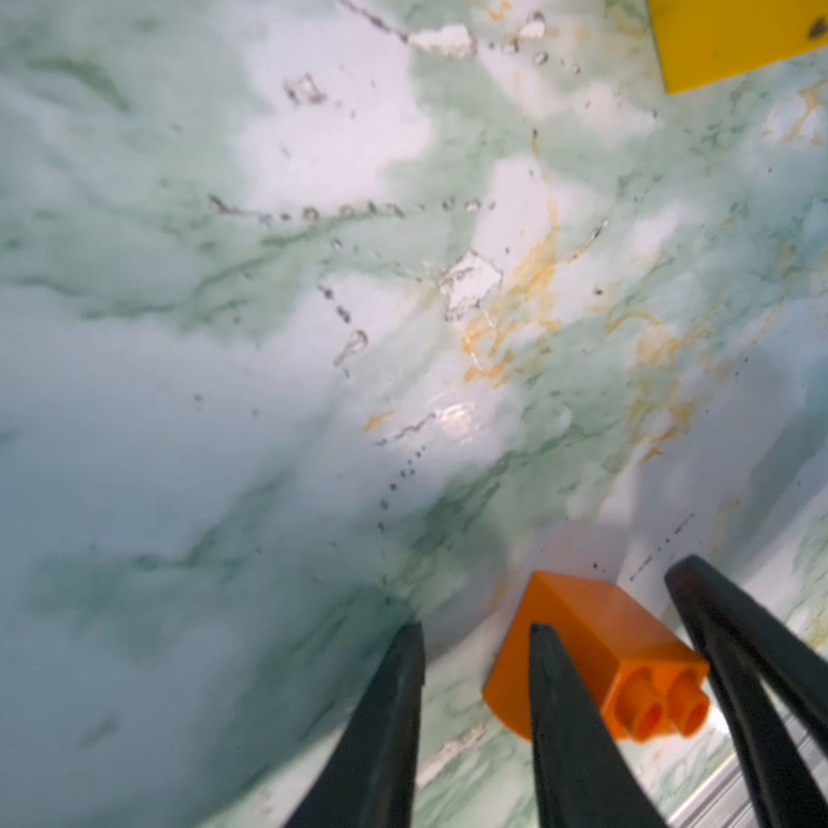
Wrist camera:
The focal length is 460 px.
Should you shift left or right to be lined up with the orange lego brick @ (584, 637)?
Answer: Should be right.
